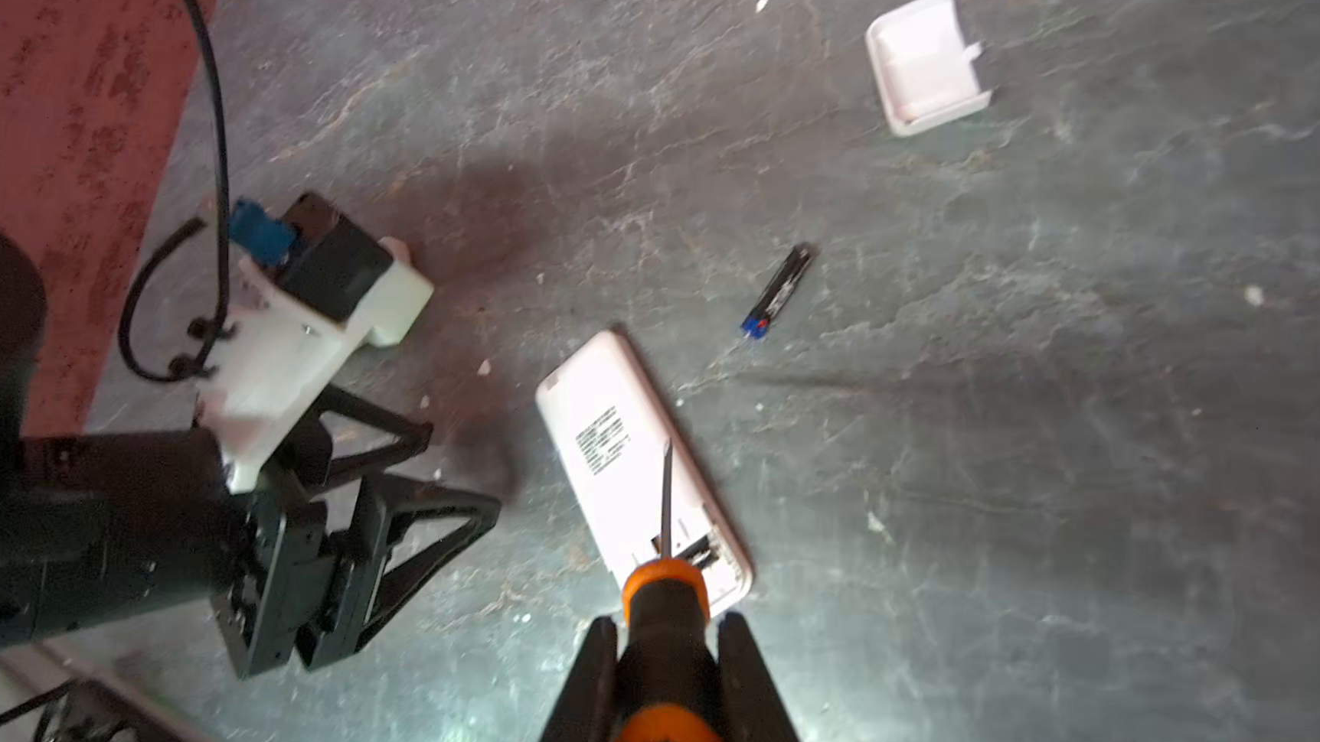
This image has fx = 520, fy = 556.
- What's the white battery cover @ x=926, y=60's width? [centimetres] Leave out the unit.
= 4.5
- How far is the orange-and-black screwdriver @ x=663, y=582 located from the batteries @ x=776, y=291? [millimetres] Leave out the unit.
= 159
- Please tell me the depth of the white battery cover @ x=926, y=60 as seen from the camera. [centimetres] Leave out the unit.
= 22.7
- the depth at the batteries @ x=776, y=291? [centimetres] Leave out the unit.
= 23.0
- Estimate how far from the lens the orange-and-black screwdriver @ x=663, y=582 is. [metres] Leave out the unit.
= 0.093
